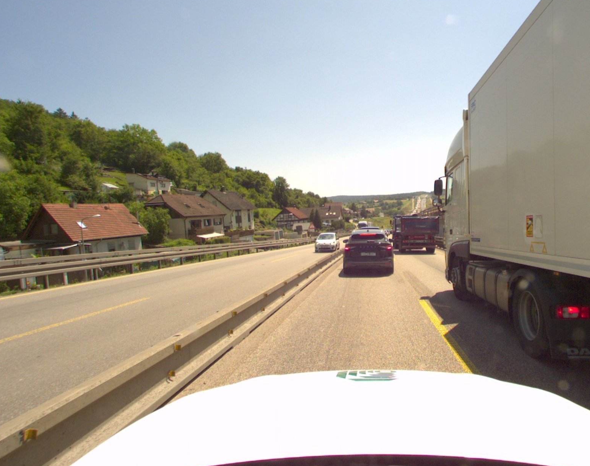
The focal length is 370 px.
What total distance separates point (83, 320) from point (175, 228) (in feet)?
193

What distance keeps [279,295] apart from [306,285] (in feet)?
9.43

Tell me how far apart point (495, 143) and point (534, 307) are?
235 centimetres

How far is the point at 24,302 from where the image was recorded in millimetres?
9889

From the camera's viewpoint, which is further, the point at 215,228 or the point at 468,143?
the point at 215,228

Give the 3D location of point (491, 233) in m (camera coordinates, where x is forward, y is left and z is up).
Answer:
(5.06, -2.94, -0.01)

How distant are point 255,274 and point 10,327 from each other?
7.66 meters

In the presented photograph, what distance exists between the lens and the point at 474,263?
21.2ft

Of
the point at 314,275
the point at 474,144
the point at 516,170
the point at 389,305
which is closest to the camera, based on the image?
the point at 516,170

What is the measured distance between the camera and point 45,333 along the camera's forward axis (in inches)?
262

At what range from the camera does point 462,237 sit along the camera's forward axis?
696 centimetres

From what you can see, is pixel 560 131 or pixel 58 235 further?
pixel 58 235

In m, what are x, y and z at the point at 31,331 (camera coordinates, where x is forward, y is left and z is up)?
(6.74, 4.06, -1.55)

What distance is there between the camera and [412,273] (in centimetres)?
1262

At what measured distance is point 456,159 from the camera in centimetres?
741

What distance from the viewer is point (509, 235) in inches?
172

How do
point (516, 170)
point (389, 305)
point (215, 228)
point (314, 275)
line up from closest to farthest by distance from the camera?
point (516, 170) → point (389, 305) → point (314, 275) → point (215, 228)

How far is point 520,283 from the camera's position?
168 inches

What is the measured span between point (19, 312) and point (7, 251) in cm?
4149

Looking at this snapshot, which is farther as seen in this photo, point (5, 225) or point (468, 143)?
point (5, 225)

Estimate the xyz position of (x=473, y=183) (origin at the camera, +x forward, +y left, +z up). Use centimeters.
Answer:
(659, -344, 94)

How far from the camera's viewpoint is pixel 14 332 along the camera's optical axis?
6803 millimetres

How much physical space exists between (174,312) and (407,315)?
181 inches
